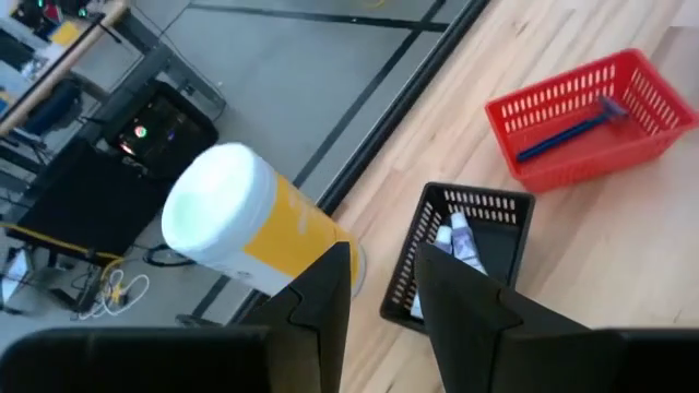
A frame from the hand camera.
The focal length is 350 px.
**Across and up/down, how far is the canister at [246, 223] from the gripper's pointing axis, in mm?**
It's 94 mm to the left and 57 mm down.

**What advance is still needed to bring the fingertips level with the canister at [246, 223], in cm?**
15.8 cm from the fingertips.

